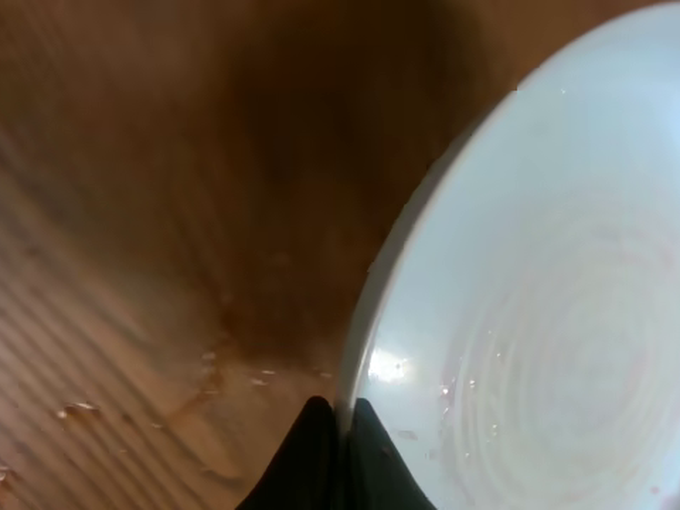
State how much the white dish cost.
Can't tell from the photo.
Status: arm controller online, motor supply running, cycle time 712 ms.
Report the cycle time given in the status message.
The cycle time is 712 ms.
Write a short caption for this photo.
Gripper at the rim of a white dish
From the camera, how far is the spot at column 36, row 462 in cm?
About 18.1 cm
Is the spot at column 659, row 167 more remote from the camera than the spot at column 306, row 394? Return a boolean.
False
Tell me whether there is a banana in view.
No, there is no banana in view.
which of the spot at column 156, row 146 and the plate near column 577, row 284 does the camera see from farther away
The spot at column 156, row 146
